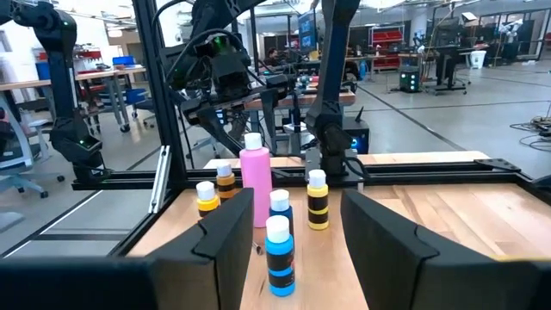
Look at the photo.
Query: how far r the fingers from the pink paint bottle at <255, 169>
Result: About 344 mm.
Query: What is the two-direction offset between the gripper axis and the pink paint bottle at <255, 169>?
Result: 42 mm to the left and 128 mm down.
